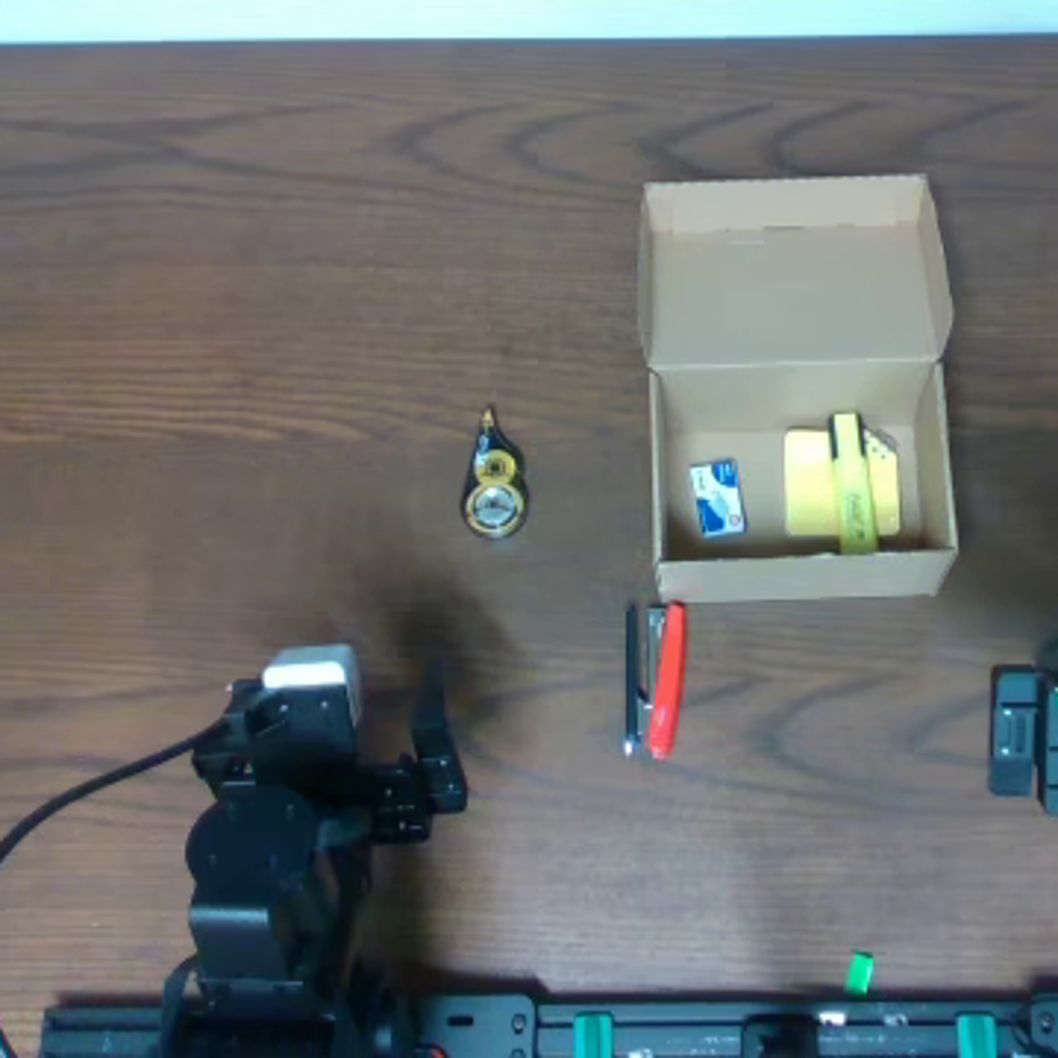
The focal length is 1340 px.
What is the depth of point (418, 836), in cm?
74.5
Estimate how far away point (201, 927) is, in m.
0.573
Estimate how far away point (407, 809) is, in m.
0.727
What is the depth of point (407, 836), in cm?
74.5
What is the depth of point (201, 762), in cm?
72.6
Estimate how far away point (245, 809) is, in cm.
61.0
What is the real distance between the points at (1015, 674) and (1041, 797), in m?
0.060
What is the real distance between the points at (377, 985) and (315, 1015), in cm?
7.9
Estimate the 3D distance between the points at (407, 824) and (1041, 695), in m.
0.349
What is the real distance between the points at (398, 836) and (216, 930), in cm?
17.4
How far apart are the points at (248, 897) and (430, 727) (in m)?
0.162
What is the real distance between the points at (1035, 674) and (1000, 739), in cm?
3.6
